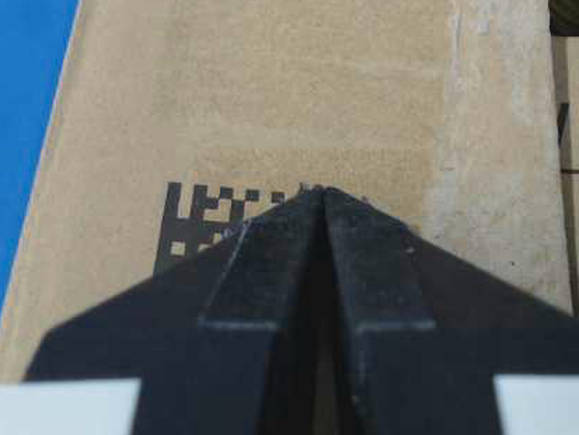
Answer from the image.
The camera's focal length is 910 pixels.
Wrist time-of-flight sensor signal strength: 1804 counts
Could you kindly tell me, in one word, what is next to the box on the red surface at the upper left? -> Blue
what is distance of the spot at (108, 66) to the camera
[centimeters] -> 19.7 centimetres
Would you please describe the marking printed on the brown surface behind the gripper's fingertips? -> A black blocky square code
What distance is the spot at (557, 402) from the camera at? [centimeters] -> 8.1 centimetres
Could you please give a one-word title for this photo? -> Cardboard
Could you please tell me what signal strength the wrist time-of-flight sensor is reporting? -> 1804 counts
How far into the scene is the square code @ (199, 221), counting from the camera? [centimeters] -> 18.0 centimetres
